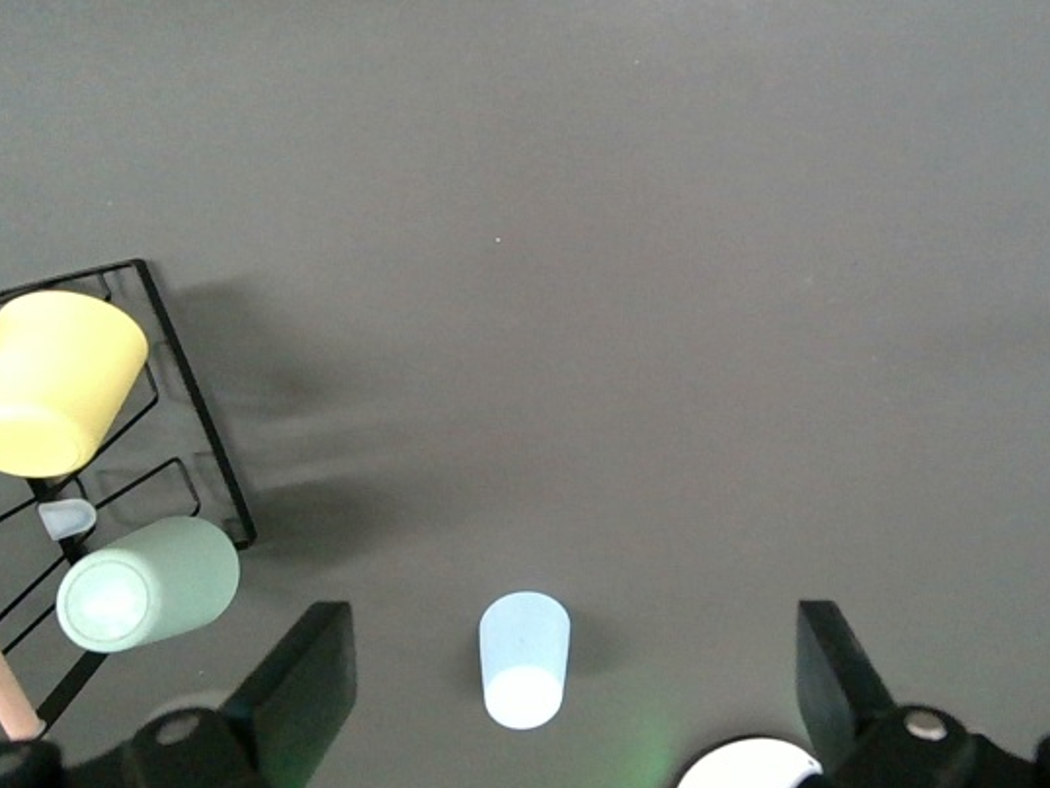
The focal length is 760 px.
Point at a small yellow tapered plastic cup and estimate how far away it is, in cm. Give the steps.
Position in the image: (65, 354)
Edge pixels: (17, 475), (87, 295)
Apparent span = sqrt((87 - 17)**2 + (475 - 295)**2) = 193 px
Real span ~ 10.6 cm
Distance = focal length * real span / apparent span = 760 * 10.6 / 193 = 41.7 cm
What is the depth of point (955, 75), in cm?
53.3
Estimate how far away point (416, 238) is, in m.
0.528
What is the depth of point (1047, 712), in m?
0.739
